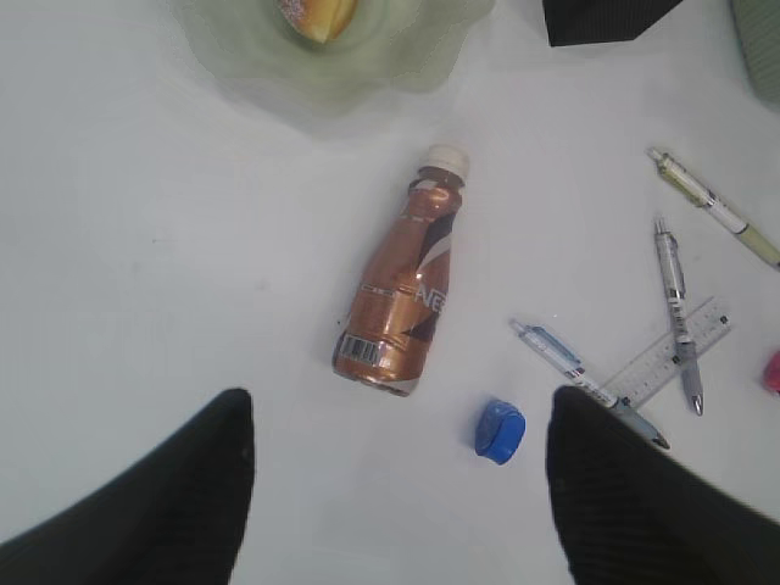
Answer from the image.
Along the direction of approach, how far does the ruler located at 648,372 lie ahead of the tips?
11.2 inches

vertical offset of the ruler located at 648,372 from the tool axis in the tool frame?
6.0 inches down

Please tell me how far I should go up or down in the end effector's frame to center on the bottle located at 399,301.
2.9 inches down

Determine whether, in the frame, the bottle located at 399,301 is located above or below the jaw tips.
above

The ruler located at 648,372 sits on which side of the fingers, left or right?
right

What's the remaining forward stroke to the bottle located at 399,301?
9.1 inches

